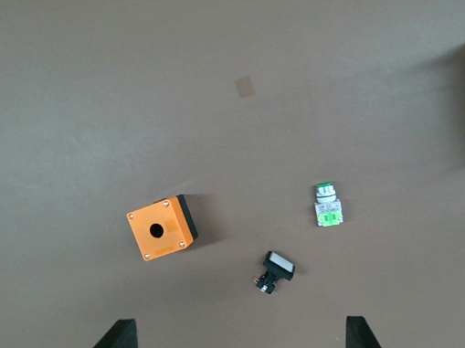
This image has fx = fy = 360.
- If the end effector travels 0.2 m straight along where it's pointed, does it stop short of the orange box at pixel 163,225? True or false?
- True
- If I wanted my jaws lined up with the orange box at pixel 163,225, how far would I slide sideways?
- Left 13.9 cm
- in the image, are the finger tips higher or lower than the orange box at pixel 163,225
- Lower
